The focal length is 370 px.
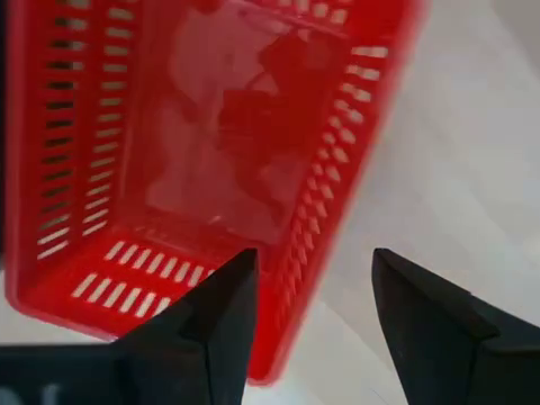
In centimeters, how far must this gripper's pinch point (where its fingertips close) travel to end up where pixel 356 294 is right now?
10.7

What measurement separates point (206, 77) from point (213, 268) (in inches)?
3.77

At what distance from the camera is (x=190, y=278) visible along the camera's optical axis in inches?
7.38

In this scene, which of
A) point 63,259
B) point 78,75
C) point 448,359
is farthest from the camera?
point 63,259

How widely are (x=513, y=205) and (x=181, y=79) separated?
0.552 feet

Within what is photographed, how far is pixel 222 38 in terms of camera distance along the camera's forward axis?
15.9 centimetres

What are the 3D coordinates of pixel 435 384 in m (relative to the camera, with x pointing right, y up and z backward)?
(0.035, -0.038, -0.076)

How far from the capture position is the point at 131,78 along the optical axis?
0.548 ft

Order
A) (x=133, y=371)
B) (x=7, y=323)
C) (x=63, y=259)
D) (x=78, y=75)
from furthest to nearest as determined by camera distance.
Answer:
(x=7, y=323) → (x=63, y=259) → (x=78, y=75) → (x=133, y=371)

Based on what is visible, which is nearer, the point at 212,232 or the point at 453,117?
the point at 453,117

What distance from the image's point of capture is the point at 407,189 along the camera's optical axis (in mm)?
177

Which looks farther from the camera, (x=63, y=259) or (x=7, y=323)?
(x=7, y=323)

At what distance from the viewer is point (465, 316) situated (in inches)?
2.51

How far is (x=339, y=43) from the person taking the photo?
15.3 cm

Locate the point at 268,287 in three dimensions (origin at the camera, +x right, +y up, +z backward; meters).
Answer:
(-0.001, -0.045, -0.195)

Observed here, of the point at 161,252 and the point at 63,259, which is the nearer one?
the point at 63,259

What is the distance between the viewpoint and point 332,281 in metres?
0.20

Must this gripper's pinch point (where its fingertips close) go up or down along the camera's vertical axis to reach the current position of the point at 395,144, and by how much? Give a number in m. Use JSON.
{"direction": "up", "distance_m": 0.045}

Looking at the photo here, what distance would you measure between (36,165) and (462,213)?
0.19 m

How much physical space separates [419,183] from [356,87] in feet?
0.20

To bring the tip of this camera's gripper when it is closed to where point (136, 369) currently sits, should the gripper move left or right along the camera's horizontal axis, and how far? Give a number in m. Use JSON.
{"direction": "left", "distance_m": 0.030}

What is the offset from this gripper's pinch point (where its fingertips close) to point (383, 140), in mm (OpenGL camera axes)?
(37, 47, -61)

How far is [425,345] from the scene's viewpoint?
80mm

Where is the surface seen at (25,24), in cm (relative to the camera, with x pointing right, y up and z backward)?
(-7.6, 5.5, -11.7)

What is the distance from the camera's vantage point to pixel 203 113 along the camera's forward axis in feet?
0.56

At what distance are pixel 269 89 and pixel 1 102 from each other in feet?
0.33

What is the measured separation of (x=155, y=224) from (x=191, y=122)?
0.06 m
